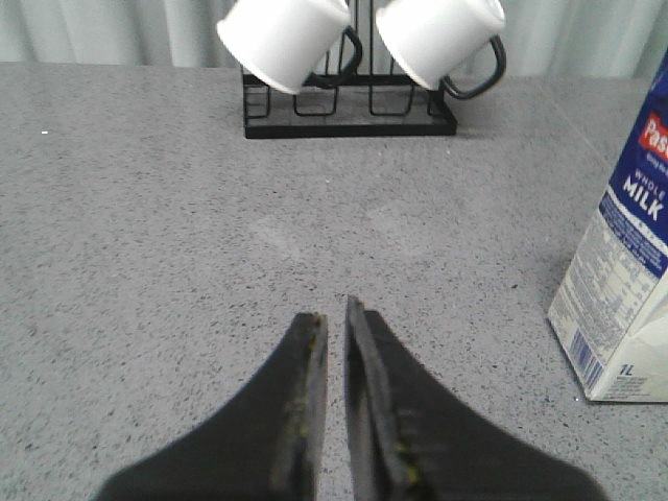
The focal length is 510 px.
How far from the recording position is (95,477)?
0.259 meters

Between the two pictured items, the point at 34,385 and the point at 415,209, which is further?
the point at 415,209

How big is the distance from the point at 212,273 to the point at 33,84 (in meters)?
0.400

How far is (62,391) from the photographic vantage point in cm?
29.5

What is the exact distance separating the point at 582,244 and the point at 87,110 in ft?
1.659

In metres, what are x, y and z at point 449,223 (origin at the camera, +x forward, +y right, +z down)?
(0.439, 0.098, -0.003)

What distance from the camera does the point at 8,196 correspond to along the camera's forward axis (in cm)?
43.2

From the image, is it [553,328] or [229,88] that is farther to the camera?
[229,88]

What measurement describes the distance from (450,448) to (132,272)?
1.139 feet

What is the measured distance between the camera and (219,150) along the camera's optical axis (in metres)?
0.511

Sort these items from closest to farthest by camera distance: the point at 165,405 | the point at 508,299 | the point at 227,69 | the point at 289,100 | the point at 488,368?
the point at 165,405
the point at 488,368
the point at 508,299
the point at 289,100
the point at 227,69

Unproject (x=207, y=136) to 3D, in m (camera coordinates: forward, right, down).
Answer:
(0.531, -0.132, -0.094)

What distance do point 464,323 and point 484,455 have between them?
30.2cm

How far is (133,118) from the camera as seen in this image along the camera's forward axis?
0.551m

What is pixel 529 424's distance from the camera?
11.66 inches

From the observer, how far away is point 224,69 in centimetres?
66.7

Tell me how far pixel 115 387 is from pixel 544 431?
0.810 feet

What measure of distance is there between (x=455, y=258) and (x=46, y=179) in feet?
1.181

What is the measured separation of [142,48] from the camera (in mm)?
662

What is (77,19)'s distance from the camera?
622mm

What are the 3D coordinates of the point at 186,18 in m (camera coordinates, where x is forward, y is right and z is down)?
(0.627, -0.181, -0.254)

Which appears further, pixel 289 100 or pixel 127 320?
pixel 289 100

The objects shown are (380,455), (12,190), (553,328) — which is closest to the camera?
(380,455)
